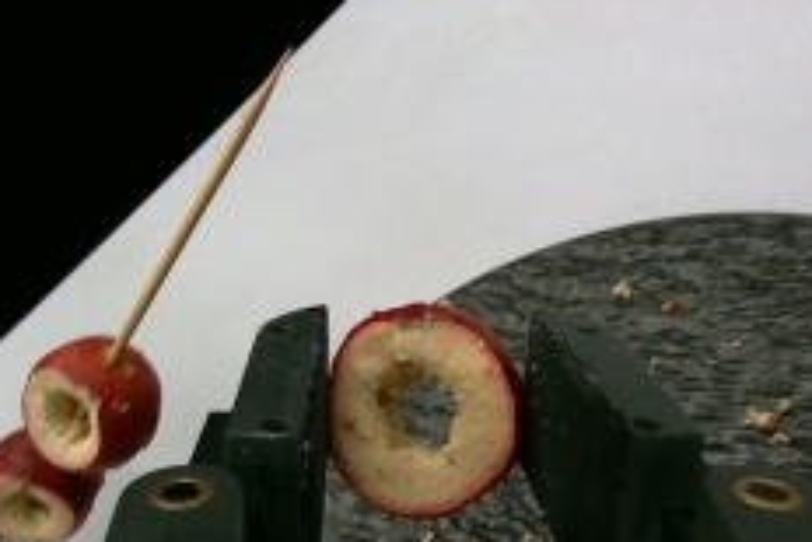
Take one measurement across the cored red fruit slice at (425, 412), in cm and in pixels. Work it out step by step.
Actual size: about 2.9 cm
Edge pixels: (425, 305), (425, 515)
Size in pixels = 515 - 305 = 210 px
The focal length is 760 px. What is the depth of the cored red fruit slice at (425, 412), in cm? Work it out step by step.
Depth = focal length * actual size / size in pixels = 760 * 2.9 / 210 = 10.5 cm
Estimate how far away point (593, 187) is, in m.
0.270
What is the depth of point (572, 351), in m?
0.092
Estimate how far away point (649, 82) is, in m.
0.292
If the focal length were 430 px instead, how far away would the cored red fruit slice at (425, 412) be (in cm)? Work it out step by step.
Depth = focal length * actual size / size in pixels = 430 * 2.9 / 210 = 5.9 cm
